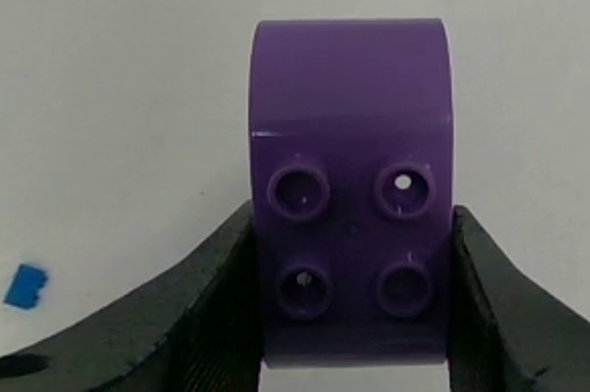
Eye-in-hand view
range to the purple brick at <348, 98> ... 0.123 m
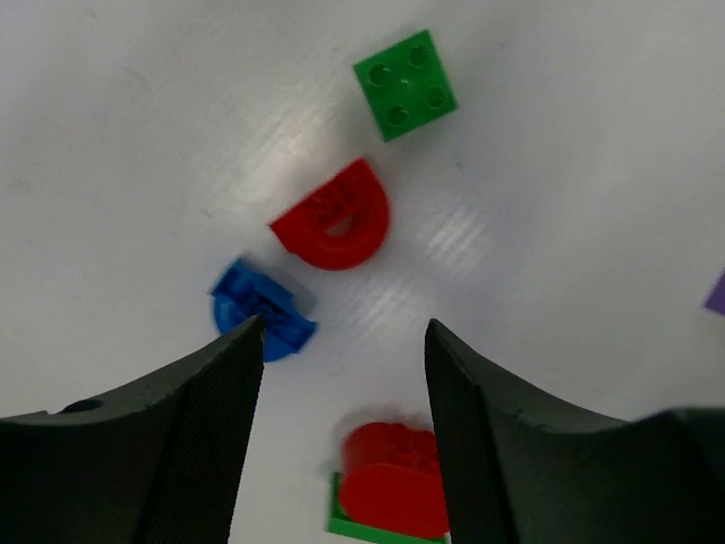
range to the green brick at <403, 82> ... 0.167 m
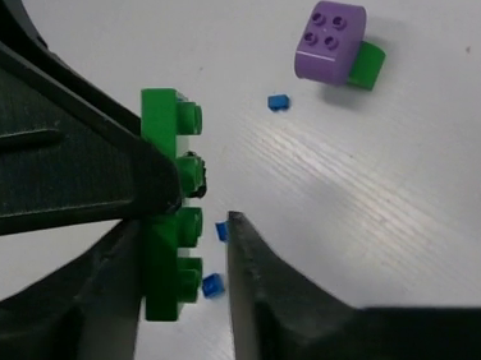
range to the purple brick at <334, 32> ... 0.360 m
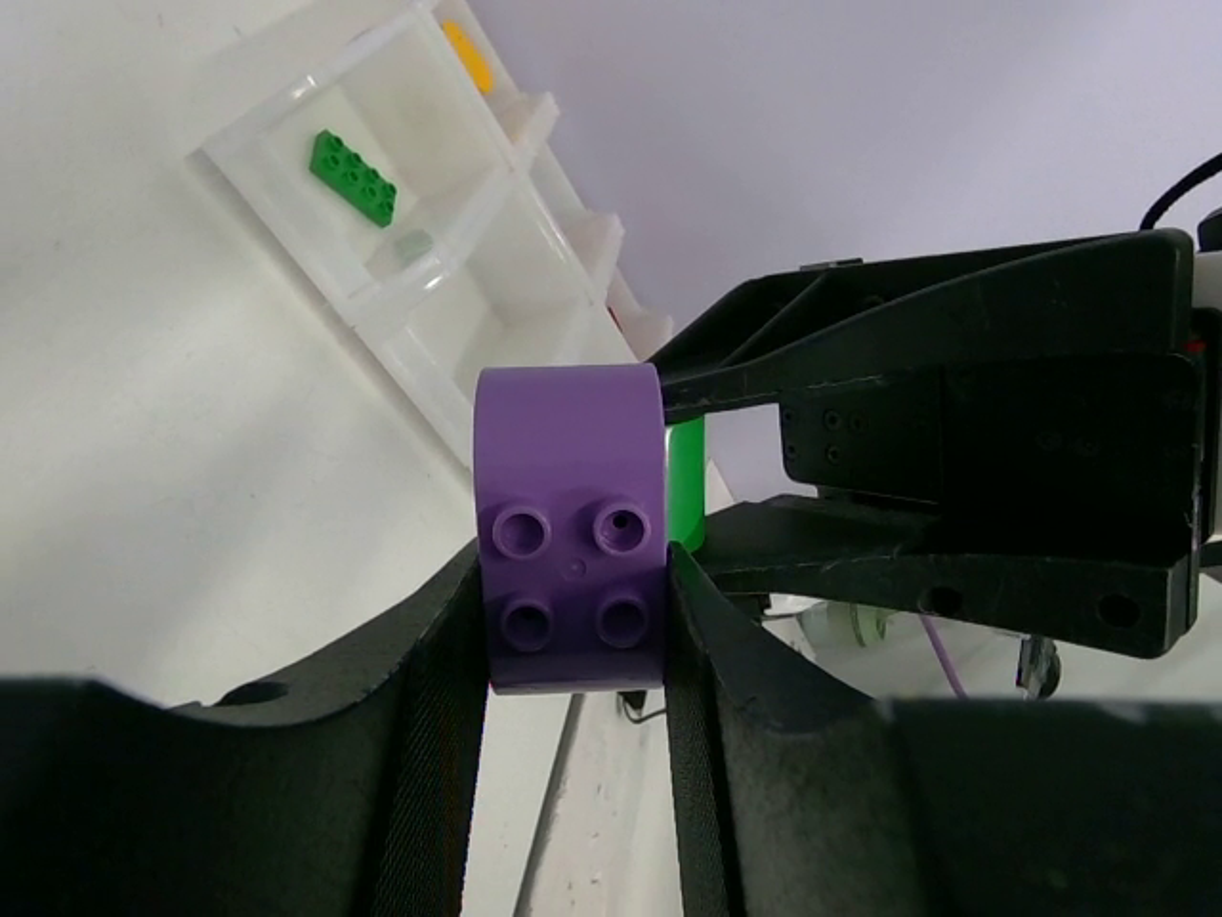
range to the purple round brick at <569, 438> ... 0.123 m
